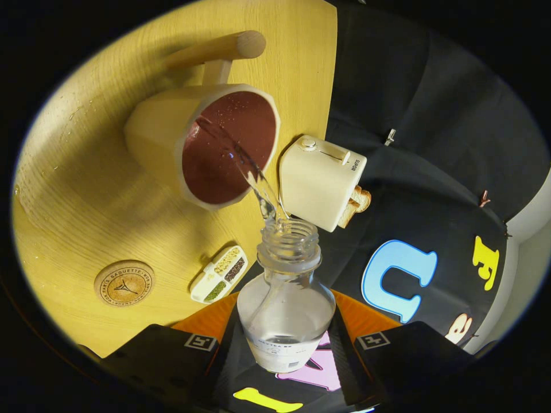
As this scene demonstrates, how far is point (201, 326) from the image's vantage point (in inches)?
3.15

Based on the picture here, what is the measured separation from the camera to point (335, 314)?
3.77 inches

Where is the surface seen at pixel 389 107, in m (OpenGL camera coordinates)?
(0.560, 0.588, -0.695)

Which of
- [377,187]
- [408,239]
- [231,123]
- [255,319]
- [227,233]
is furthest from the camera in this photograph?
[377,187]

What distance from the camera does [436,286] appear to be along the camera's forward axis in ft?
1.516

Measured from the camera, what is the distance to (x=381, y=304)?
471mm

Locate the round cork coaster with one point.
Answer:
[124,283]

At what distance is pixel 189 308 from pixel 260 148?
1.437 feet

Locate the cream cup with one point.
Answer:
[203,143]

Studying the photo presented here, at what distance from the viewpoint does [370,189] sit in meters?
0.740

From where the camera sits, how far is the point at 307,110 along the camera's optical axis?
393 millimetres

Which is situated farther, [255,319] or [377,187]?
[377,187]

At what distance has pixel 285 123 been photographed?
0.341m

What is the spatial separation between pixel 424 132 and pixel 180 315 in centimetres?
127.8

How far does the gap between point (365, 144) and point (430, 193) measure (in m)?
0.454

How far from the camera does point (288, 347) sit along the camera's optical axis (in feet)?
0.276

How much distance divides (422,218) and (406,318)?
485 millimetres

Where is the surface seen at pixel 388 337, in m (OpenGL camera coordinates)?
(0.053, -0.071, -0.055)

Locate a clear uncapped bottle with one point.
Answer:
(286, 304)

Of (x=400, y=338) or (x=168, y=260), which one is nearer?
(x=400, y=338)
